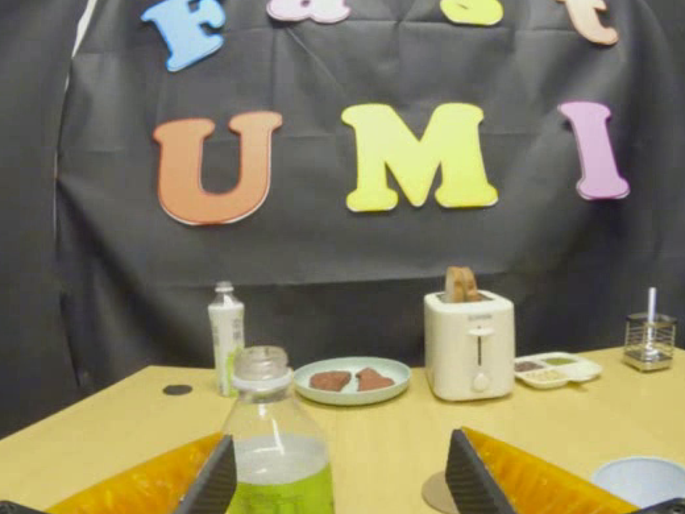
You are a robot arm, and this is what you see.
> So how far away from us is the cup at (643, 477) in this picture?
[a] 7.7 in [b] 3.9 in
a
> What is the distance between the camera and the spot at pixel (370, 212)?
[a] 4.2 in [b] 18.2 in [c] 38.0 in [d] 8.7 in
c
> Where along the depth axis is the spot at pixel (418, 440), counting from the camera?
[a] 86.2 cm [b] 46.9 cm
b
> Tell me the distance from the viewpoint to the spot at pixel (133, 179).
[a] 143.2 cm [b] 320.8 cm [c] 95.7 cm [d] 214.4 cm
c
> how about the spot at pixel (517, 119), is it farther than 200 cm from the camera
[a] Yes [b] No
b
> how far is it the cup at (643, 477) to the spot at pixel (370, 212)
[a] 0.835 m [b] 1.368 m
a
